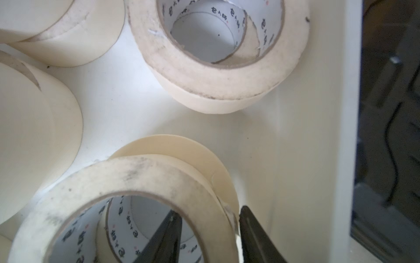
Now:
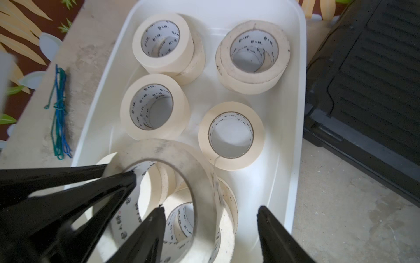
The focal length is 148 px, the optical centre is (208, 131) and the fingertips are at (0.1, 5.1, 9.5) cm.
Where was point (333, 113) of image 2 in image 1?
[398, 200]
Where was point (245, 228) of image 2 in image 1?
out of view
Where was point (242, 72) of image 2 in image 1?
[188, 62]
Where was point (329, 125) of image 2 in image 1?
[381, 226]
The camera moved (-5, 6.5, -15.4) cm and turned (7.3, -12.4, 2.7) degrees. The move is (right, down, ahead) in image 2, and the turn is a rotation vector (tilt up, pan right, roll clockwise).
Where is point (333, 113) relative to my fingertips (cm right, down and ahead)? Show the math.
In image 1: (398, 200)
Lens distortion: small
Without the rotation = (398, 200) rotated by (-7.3, 12.4, -2.7) degrees = (553, 249)
Shift in x = 553 − 333 = 220 px
Pixels from centre = 553 − 208 = 345 px
Depth = (focal length × move right − pixels from centre × move ahead) / shift = (148 × (-5) − 345 × (-15.4)) / 220 = (-740 − (-5313)) / 220 = 4573 / 220 = 20.8 cm
Right of the camera ≈ 17.7 cm
Down from the camera ≈ -2.3 cm
Offset = (right, down, depth) − fingertips = (17.7, -2.3, 20.8) − (0.1, 5.1, 9.5) = (17.6, -7.4, 11.3) cm
Would closing now pinch that exact spot? no
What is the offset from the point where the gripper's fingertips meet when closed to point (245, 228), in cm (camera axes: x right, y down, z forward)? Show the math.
In image 1: out of view, so can't triangulate
Depth by eye ≈ 25.5 cm
Right of the camera ≈ 6.3 cm
Down from the camera ≈ 15.7 cm
Offset = (right, down, depth) − fingertips = (6.3, 15.7, 25.5) − (0.1, 5.1, 9.5) = (6.2, 10.6, 16.0) cm
Would closing now pinch that exact spot? no
